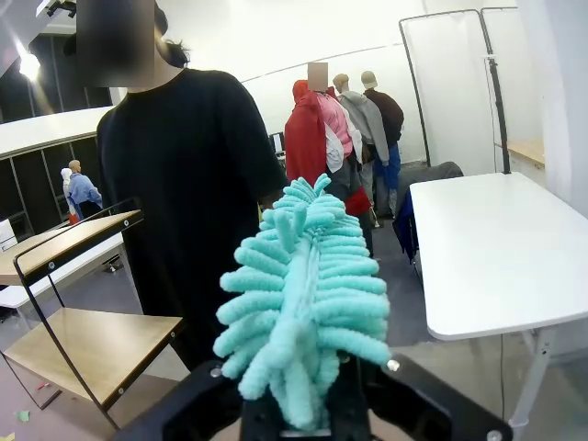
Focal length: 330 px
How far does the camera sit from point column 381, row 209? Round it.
349 cm
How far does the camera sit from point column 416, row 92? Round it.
307 cm
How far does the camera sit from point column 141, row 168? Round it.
61 cm
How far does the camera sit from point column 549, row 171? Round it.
115 cm
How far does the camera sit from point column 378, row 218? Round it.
350 cm
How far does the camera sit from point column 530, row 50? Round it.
102 cm
